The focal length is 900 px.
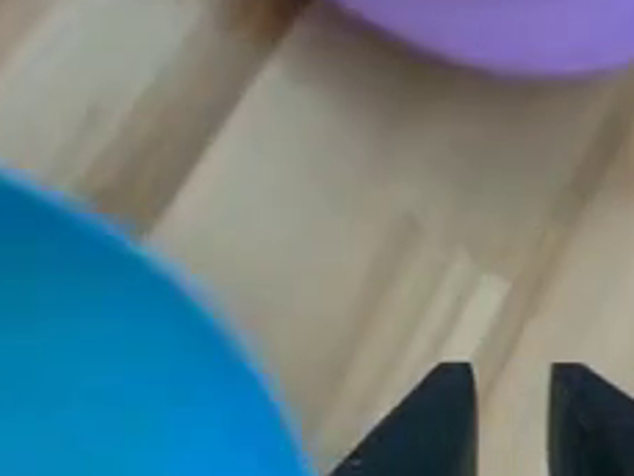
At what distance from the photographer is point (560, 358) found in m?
0.248

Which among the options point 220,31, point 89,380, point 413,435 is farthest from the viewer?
point 220,31

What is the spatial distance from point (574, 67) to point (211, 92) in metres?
0.091

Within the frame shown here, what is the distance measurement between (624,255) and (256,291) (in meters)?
0.113

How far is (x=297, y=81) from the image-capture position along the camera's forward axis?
220mm

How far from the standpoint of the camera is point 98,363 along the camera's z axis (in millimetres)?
187

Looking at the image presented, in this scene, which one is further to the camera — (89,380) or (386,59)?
(386,59)

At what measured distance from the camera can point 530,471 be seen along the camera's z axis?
9.55 inches

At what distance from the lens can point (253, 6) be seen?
216 mm

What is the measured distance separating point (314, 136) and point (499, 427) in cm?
9.3

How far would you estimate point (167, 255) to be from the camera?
207 mm

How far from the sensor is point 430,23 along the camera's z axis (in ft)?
0.697

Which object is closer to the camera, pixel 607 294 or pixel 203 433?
pixel 203 433

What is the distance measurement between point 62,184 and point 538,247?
12.5cm

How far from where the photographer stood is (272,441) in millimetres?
185

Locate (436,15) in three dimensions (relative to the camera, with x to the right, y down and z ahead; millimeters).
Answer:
(29, -54, 217)

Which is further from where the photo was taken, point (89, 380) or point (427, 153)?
point (427, 153)

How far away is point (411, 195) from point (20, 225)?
0.322ft

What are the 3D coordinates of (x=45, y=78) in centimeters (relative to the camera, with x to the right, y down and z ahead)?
(-5.6, -3.4, 19.9)

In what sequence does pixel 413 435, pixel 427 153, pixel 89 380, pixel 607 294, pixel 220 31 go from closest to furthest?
pixel 413 435 < pixel 89 380 < pixel 220 31 < pixel 427 153 < pixel 607 294

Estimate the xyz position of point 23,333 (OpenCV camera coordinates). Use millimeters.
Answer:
(-56, 19, 184)

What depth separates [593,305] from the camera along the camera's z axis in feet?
0.828
